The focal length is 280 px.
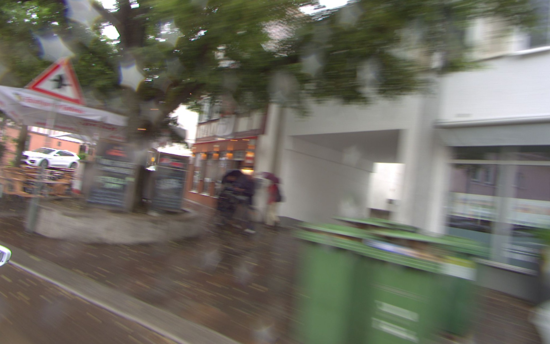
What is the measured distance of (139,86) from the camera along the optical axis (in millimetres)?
6352

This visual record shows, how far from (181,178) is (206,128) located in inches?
311

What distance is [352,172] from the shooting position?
39.9 feet

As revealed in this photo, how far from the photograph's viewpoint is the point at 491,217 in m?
5.75

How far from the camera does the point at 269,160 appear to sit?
10.4 m

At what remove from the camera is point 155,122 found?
6.45m

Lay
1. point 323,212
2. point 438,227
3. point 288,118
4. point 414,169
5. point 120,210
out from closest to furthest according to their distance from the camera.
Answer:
point 120,210
point 438,227
point 414,169
point 288,118
point 323,212

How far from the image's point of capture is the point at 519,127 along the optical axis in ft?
17.1

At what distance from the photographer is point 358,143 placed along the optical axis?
367 inches

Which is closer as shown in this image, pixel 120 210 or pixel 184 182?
pixel 120 210

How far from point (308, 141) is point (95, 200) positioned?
22.6ft

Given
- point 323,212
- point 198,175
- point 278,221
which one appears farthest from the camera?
point 198,175

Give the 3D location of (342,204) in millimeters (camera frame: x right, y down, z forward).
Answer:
(2783, 1009, 11830)

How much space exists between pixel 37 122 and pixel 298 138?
27.8 ft

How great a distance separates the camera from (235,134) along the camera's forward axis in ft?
37.7

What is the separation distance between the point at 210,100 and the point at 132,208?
3.03 m

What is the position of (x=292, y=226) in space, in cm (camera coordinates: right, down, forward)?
(58, 161, 1011)

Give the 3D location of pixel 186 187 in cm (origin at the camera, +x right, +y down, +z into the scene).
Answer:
(-212, 18, 662)

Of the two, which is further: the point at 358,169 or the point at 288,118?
the point at 358,169

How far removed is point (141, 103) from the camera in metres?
6.32

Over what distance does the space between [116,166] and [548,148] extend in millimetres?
8267

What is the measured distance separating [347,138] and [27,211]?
859 centimetres

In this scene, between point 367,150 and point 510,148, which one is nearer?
point 510,148
